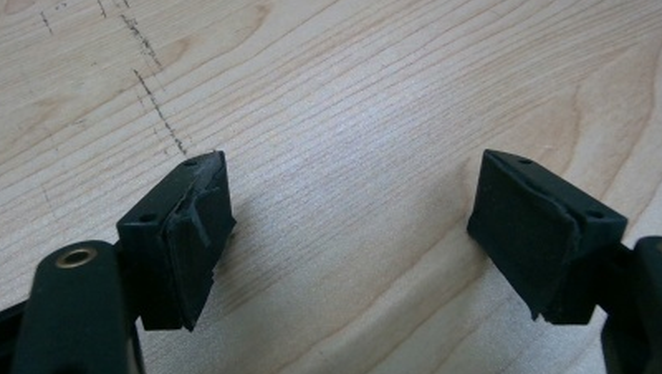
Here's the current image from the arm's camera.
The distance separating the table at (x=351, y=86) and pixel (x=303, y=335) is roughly 82 mm.
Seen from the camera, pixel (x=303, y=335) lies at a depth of 93 mm.
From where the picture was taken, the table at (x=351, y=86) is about 126 mm away.
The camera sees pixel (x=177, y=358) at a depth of 90 mm.
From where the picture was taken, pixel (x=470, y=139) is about 118 mm away.
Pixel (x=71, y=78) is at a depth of 125 mm.
